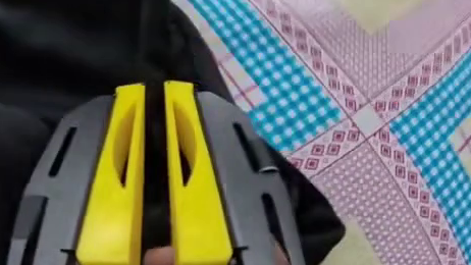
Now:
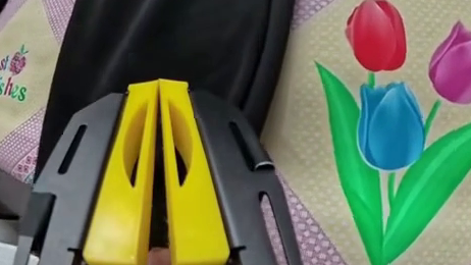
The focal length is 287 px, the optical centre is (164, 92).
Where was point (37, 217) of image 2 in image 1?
on the gripper
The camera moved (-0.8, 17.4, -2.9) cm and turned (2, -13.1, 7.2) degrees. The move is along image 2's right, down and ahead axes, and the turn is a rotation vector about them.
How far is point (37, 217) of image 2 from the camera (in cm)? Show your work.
Match in image 1: it moves with the camera, so can't triangulate
Depth ≈ 6.7 cm
